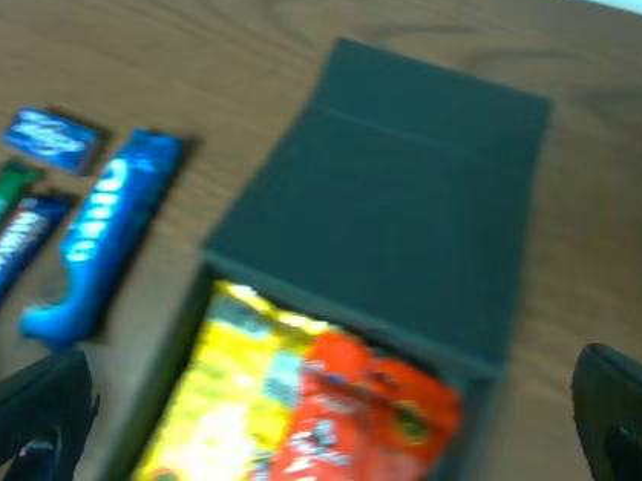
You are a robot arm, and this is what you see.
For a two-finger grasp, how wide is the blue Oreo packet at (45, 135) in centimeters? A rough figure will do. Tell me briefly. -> roughly 4 centimeters
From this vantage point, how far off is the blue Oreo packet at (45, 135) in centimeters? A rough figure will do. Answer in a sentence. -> That's 42 centimeters.
